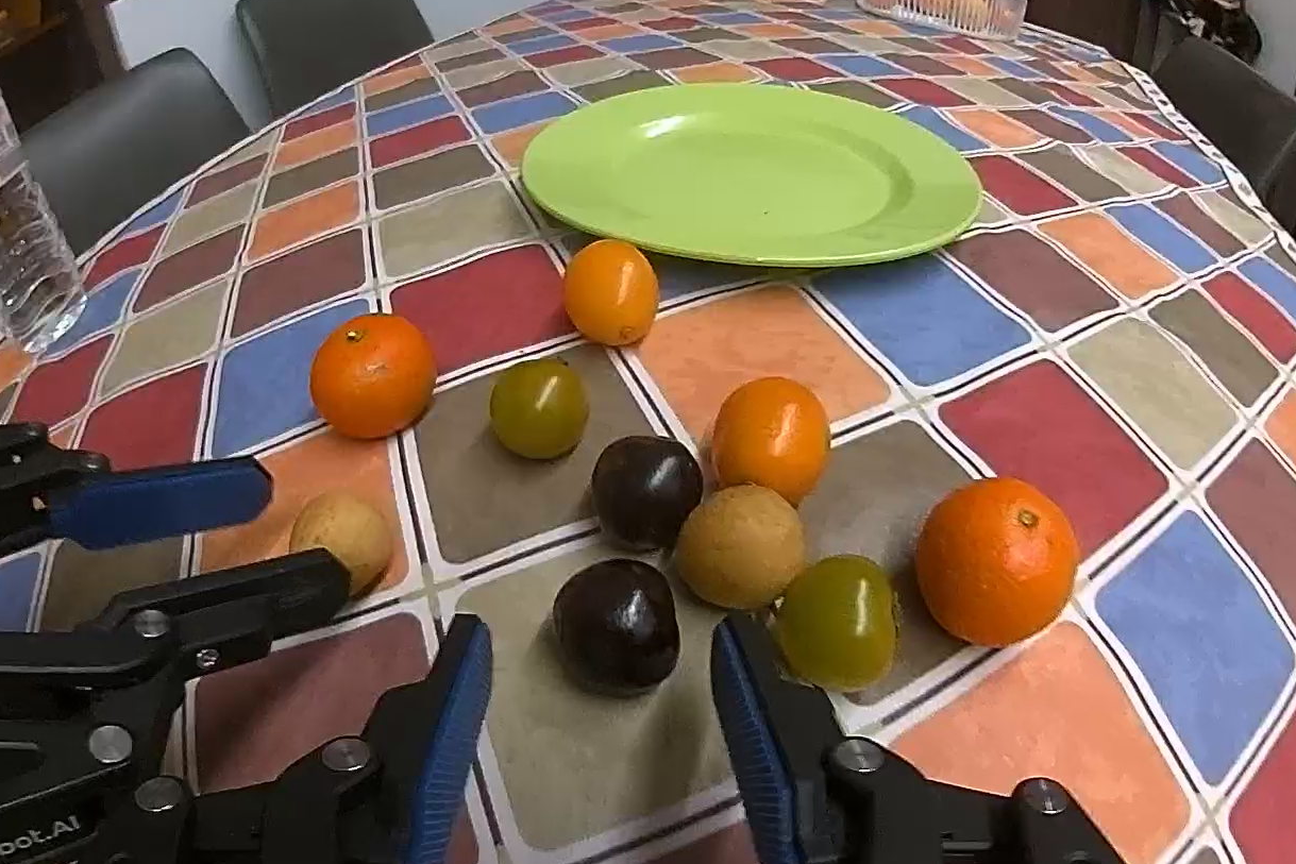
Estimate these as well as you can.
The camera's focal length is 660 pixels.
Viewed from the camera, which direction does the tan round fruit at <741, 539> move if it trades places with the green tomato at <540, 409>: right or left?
left
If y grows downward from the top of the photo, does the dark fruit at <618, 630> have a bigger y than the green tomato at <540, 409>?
yes
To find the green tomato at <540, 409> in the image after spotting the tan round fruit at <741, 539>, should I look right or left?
left
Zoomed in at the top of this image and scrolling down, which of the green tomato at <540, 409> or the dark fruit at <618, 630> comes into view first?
the green tomato
